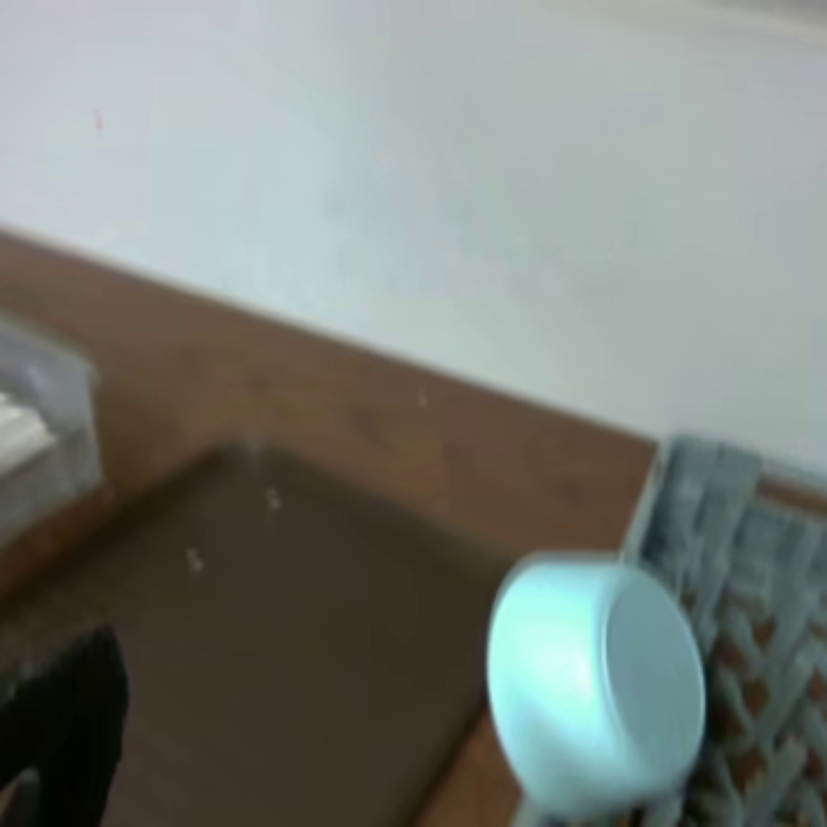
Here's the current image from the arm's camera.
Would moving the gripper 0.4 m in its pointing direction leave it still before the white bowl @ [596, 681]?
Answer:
No.
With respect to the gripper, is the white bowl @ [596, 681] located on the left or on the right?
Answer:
Right.
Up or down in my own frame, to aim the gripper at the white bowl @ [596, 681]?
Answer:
Down.
